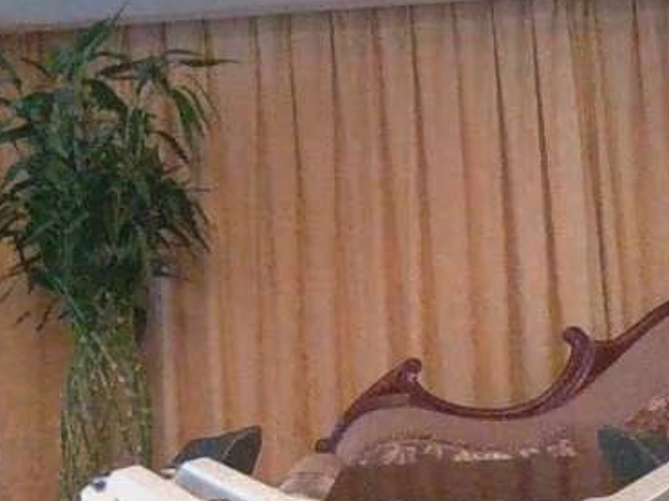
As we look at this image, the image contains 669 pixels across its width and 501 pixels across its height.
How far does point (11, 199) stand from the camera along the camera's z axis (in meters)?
2.35

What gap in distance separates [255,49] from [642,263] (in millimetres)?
1893

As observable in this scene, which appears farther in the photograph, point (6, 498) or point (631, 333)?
point (6, 498)

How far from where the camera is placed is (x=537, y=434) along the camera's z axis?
2.25 meters

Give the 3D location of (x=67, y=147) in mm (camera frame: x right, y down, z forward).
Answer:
(-844, -327, 2359)

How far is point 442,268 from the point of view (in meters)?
2.97

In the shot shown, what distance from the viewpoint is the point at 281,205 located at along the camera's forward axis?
308.8cm

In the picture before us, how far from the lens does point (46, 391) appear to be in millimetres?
3152

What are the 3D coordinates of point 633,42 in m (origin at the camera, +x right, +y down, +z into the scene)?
(1.278, -0.888, 2.962)

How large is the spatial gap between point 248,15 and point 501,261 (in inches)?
59.23

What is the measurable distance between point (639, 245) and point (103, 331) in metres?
2.12

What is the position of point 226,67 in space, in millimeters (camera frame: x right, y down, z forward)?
(-454, -784, 3142)

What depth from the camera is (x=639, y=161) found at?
293.1 cm

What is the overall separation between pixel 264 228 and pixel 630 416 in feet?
5.41

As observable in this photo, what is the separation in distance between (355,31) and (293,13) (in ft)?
0.90

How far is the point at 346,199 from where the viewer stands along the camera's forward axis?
3054 millimetres

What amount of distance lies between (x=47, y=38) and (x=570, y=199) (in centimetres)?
233.2

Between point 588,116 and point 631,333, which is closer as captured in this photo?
point 631,333

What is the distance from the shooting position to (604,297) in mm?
2902

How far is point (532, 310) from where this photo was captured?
9.456 ft

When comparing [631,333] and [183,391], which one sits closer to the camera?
[631,333]
